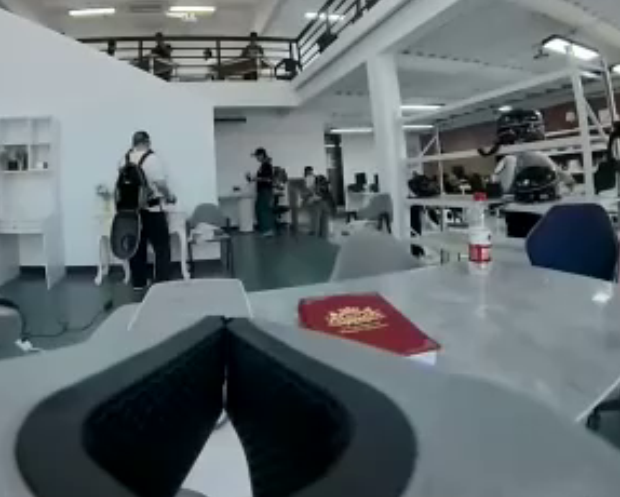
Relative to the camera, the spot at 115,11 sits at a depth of 537 centimetres.
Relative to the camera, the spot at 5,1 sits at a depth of 313 centimetres.
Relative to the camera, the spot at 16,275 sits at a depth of 288 centimetres.
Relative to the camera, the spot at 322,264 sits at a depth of 406 centimetres.
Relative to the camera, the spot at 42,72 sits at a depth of 253 centimetres.
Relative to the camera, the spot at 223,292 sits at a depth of 66 centimetres.
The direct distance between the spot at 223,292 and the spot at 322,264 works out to 341 centimetres.
